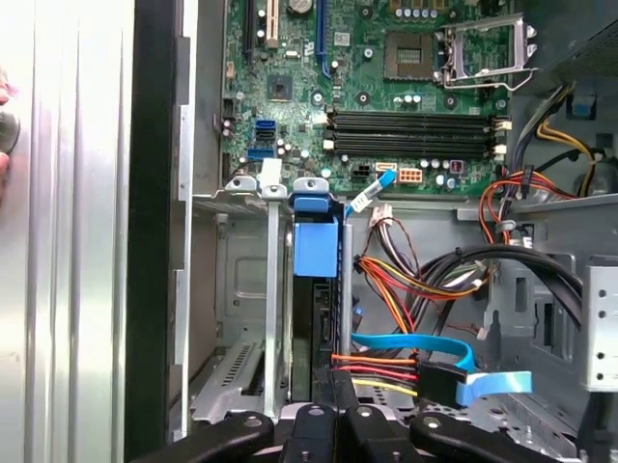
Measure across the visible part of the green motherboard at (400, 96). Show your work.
Actual size ~ 24.5 cm
Edges: (224, 94), (507, 98)
Size in pixels = sqrt((507 - 224)**2 + (98 - 94)**2) = 283 px
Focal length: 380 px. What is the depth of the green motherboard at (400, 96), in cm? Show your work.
Distance from the camera = focal length * actual size / size in pixels = 380 * 24.5 / 283 = 32.9 cm
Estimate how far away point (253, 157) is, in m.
0.322
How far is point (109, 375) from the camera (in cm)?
34.5
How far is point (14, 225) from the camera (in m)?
0.343
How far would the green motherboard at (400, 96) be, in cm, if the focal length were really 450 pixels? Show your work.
Distance from the camera = focal length * actual size / size in pixels = 450 * 24.5 / 283 = 39.0 cm
